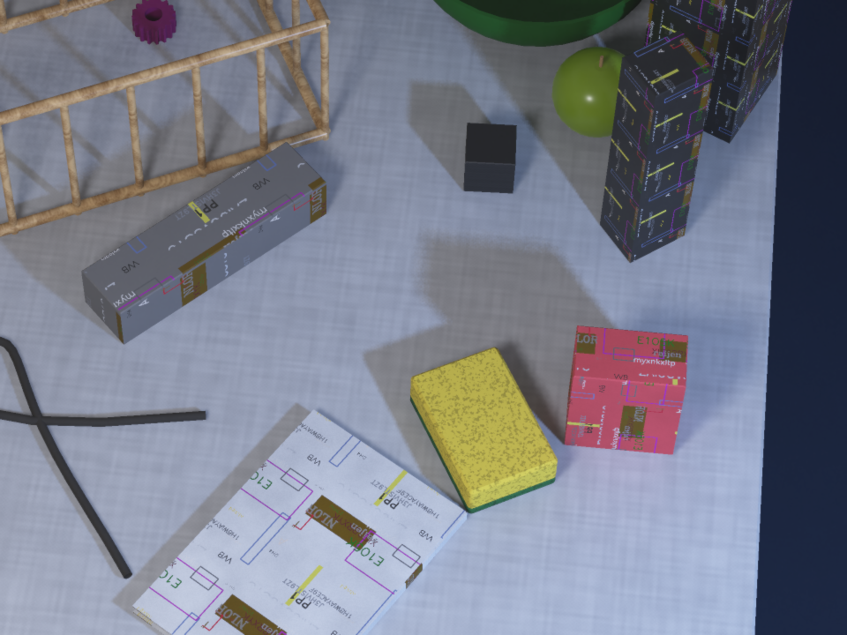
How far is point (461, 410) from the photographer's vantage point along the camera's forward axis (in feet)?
6.07

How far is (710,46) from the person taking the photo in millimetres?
1938

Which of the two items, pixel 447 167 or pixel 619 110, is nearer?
pixel 619 110

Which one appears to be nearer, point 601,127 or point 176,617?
point 176,617

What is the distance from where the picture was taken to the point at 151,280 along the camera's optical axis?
1.89 meters

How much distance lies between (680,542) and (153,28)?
0.54m

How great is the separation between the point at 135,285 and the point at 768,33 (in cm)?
46.9

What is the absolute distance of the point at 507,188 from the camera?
6.480 ft

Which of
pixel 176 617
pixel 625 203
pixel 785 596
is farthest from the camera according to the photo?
pixel 785 596

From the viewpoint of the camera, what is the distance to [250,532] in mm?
1817

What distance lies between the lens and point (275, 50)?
80.53 inches

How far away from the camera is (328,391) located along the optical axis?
74.34 inches

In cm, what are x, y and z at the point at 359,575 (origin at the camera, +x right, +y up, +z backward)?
(-4.1, -16.4, -180.2)

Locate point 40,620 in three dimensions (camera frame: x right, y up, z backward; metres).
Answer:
(-0.243, -0.192, -1.789)

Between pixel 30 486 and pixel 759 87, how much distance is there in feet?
1.94

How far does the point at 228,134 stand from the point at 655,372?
38.7 cm

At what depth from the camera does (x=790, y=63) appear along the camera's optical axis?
2.97 meters
